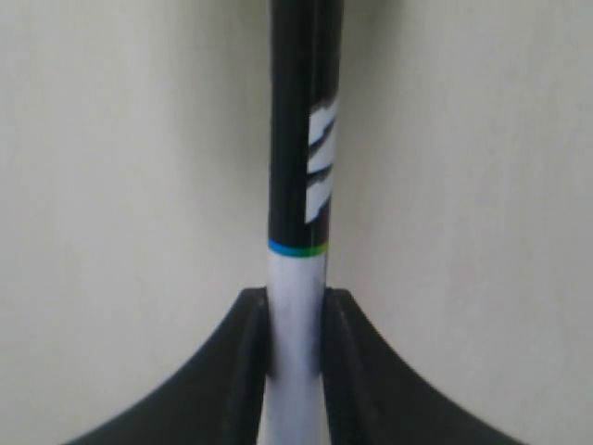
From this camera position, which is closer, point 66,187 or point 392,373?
point 392,373

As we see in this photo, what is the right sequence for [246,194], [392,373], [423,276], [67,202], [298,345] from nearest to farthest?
1. [392,373]
2. [298,345]
3. [423,276]
4. [246,194]
5. [67,202]

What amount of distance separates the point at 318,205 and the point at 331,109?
0.020m

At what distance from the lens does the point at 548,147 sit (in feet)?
0.376

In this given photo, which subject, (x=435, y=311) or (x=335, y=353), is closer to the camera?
(x=335, y=353)

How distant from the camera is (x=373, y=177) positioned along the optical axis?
0.139 meters

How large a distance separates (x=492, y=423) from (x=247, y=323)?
0.097 m

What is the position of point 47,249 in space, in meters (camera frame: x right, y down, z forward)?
(-0.125, 0.024, 0.232)

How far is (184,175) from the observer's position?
17.5cm

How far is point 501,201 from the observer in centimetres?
12.3

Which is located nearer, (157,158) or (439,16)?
(439,16)

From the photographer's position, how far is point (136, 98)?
17.5cm

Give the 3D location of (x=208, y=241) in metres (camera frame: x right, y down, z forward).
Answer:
(-0.034, 0.015, 0.178)

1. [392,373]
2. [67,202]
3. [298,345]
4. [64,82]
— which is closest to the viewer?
[392,373]

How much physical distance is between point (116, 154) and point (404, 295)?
127 mm

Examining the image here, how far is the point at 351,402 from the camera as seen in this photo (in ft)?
0.242

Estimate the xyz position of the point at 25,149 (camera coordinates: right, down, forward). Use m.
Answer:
(-0.127, -0.025, 0.218)

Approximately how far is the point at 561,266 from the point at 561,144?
0.032 m

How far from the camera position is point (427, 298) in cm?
14.2

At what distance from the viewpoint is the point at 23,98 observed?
8.18 inches

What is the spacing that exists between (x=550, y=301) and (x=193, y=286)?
129mm

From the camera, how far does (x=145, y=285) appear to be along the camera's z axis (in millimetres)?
204
